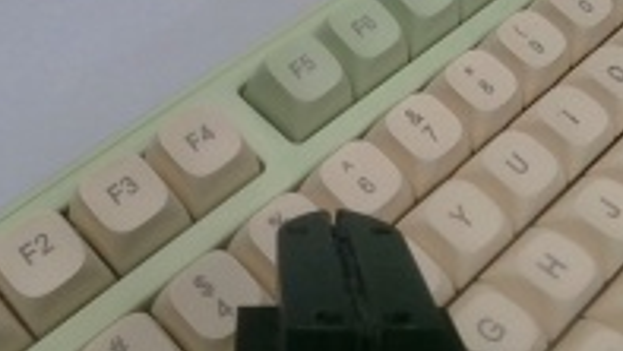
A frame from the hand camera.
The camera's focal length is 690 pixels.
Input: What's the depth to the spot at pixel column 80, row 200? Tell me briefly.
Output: The camera is 12.6 centimeters from the spot at pixel column 80, row 200.
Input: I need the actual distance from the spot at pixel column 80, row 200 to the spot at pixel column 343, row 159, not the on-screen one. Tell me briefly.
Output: approx 5.2 centimeters
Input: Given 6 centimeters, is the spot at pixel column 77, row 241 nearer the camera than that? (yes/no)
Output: no
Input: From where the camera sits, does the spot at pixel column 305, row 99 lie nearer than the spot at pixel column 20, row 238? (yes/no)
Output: no
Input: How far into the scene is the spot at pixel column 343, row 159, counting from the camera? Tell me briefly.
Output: 13.9 centimeters or so.
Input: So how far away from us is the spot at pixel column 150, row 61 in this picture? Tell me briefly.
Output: Depth: 20.2 centimeters.
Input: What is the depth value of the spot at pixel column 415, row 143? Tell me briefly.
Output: Looks like 14.4 centimeters.
